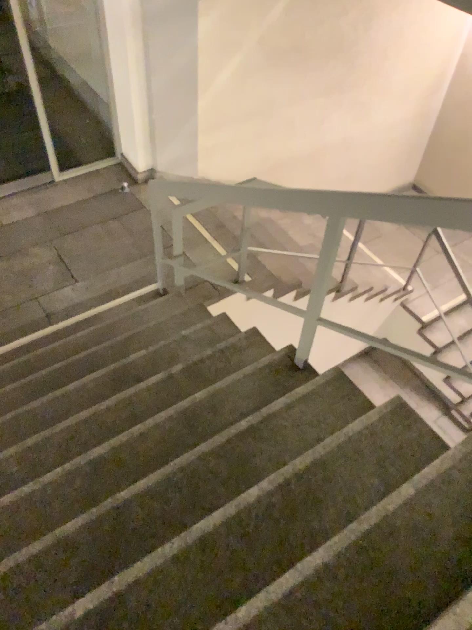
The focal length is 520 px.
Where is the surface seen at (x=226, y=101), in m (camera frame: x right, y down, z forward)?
(-0.08, -1.94, 4.81)

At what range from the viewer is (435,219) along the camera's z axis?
1.36 metres

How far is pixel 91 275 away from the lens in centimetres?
402

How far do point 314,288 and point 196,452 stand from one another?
754mm

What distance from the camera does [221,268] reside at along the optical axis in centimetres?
374

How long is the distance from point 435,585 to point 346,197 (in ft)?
3.70

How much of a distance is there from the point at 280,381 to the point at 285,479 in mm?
659

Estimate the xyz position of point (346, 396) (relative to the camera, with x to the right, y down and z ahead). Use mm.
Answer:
(451, 355, 2084)

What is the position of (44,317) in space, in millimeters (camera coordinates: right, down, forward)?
(-1353, 64, 3654)

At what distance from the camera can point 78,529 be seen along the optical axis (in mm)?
1673

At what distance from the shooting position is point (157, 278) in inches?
136

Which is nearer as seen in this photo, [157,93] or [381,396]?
[381,396]

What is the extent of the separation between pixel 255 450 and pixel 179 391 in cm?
59

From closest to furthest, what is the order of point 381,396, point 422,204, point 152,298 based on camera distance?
point 422,204 < point 381,396 < point 152,298

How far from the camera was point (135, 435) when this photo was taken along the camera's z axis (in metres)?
2.15

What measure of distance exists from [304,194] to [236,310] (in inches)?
87.5

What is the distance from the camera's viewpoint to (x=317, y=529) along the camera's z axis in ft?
5.09

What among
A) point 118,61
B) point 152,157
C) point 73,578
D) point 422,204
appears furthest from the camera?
point 152,157

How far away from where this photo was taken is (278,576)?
145cm

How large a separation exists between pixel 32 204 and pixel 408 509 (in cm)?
413

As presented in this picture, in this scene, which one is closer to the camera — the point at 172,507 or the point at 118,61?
the point at 172,507

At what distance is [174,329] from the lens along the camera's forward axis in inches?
120

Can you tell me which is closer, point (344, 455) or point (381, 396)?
point (344, 455)
